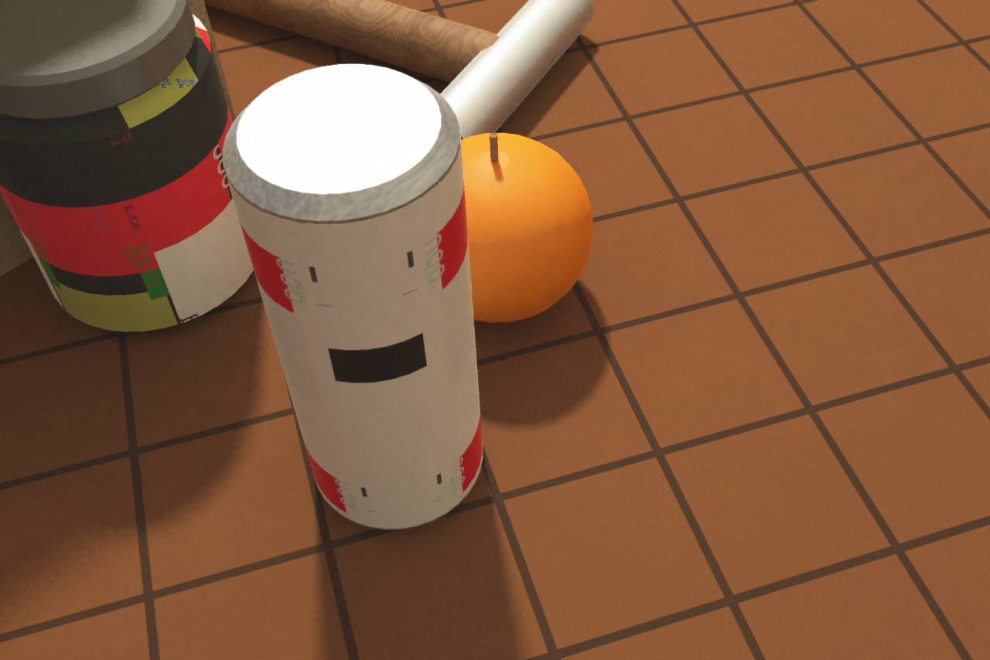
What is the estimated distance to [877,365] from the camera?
1.169ft

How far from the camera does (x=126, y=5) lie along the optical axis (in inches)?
12.44

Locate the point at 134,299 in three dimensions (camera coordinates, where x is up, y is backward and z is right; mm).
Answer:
(10, -357, -120)

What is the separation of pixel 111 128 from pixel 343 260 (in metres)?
0.118

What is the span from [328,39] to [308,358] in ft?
0.834

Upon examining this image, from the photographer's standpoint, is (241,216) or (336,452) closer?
(241,216)

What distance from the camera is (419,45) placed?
0.450 m

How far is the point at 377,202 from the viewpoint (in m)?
0.222

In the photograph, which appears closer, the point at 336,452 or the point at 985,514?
the point at 336,452

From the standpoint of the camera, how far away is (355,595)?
1.010 ft

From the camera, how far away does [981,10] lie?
488 millimetres

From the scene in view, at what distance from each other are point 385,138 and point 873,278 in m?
0.220

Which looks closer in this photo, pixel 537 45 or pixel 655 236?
pixel 655 236

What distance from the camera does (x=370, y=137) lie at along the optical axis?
0.232 m

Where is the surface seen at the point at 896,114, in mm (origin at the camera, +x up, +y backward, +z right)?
(89, -442, 166)

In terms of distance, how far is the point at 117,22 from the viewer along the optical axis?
310mm
